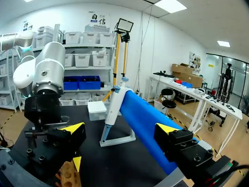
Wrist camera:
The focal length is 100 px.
Query: The surface at column 90, row 105 vs the blue-sleeved pipette located at column 139, row 114: is the first one nearer the camera? Answer yes or no.
Result: no
Query: As seen in the photo, which lies farther from the camera: the surface at column 58, row 94 or the surface at column 189, row 68?
Result: the surface at column 189, row 68
Query: Between the blue-sleeved pipette located at column 139, row 114 and the surface at column 189, row 68, how far is it? Round it.
Result: 380 centimeters
Query: Is the surface at column 176, row 107 more than 300 centimeters from where the picture was taken? Answer yes or no.
Result: no
Query: how far is the surface at column 99, row 71 from the surface at column 77, row 73 in real life
Round it.
Result: 53 centimeters
Query: Please estimate how far the surface at column 176, row 107 lies from the surface at column 90, row 105. Round it.
Result: 208 centimeters
Query: Between the surface at column 202, row 117 and the surface at column 58, row 94, how far is it? Round it.
Result: 291 centimeters
